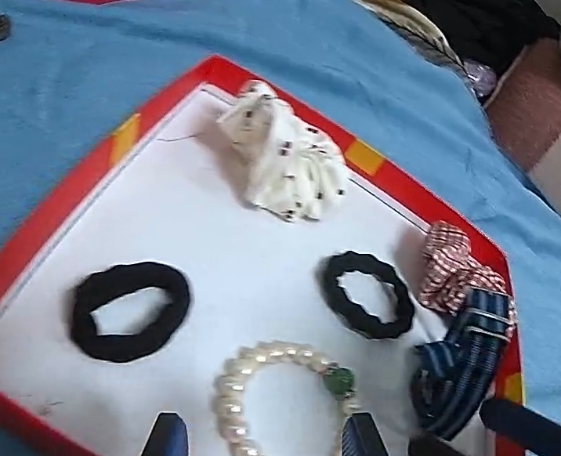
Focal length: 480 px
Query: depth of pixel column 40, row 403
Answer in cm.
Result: Pixel column 40, row 403 sits about 14.2 cm away.
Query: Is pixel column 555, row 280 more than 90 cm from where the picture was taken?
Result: No
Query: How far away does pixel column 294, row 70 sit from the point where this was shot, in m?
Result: Estimated at 0.393 m.
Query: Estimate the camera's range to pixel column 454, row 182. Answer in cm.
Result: The camera is 43.9 cm from pixel column 454, row 182.
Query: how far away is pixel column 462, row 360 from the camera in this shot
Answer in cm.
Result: Pixel column 462, row 360 sits about 21.8 cm away.
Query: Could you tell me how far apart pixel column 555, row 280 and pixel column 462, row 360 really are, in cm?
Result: About 31.1 cm apart.
